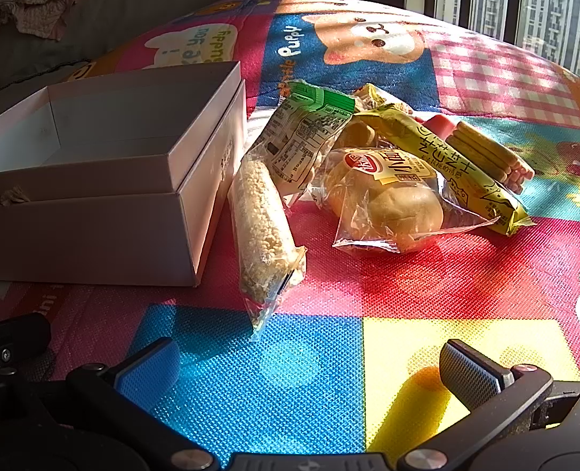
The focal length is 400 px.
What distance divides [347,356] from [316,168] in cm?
12.0

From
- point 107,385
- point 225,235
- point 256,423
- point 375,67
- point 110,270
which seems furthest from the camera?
point 375,67

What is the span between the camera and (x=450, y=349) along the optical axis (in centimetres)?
11.9

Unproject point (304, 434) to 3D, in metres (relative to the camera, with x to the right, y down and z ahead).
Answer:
(0.005, 0.069, 0.126)

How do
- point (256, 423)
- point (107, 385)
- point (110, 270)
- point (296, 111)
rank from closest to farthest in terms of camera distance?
point (107, 385) < point (256, 423) < point (110, 270) < point (296, 111)

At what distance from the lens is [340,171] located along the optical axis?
21.4 cm

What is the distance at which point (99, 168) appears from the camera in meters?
0.151

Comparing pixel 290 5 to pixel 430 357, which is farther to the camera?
pixel 290 5

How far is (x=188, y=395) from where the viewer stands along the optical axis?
0.457ft

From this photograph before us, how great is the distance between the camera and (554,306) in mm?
167

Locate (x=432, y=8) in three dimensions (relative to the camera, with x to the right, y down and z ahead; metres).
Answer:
(1.392, -2.294, 3.331)

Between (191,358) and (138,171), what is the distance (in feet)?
0.258

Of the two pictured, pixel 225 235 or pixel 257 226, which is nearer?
pixel 257 226

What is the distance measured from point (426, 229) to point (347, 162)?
2.24 inches

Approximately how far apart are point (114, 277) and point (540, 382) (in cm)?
18.2

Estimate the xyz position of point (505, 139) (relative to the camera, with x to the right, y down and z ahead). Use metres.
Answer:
(0.212, -0.098, 0.346)

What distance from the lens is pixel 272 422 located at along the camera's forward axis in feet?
0.427

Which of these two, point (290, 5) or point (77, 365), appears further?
point (290, 5)

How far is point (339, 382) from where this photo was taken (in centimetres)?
14.3

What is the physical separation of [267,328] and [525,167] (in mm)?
198

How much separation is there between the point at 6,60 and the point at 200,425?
1624mm

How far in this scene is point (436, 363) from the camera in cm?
14.7

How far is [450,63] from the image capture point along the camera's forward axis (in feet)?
1.374
